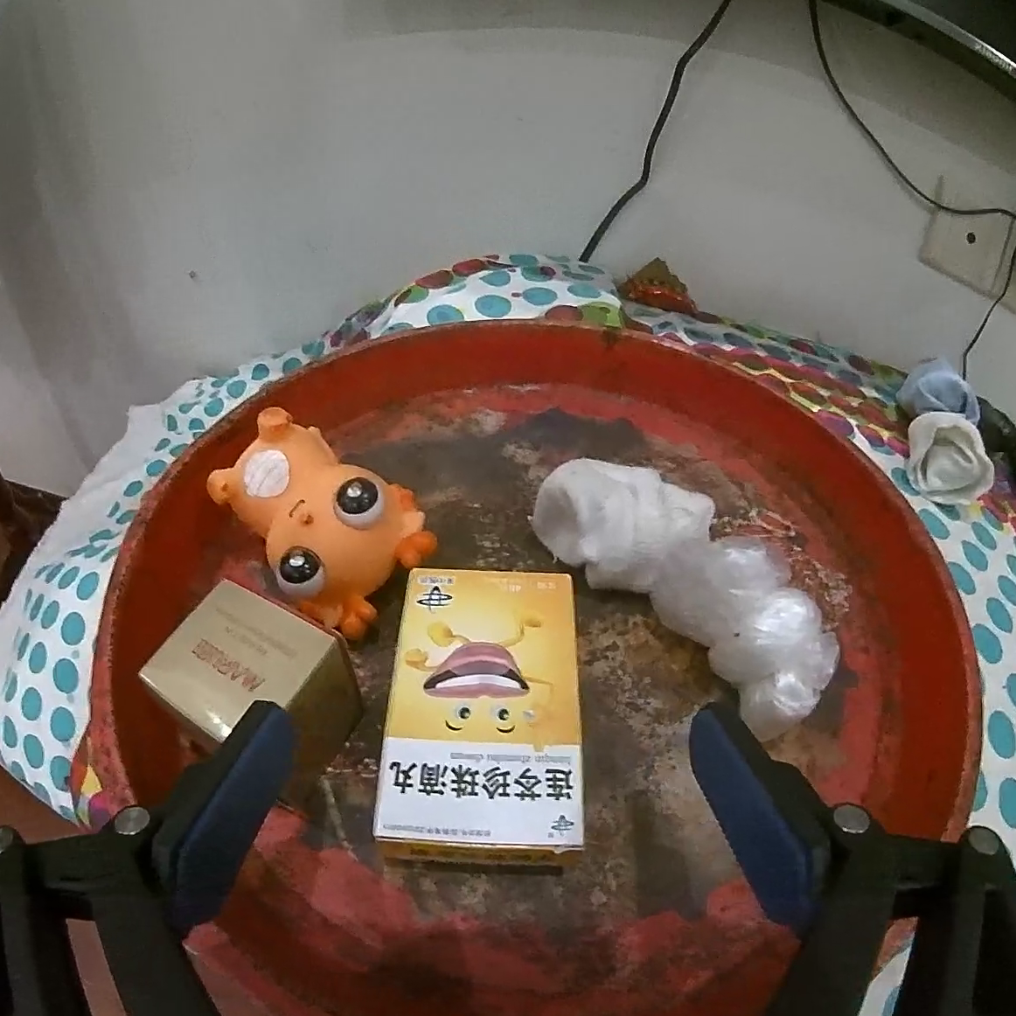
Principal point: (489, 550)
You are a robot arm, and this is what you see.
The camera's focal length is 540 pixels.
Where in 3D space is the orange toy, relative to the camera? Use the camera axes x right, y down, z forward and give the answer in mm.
(-49, -10, 165)
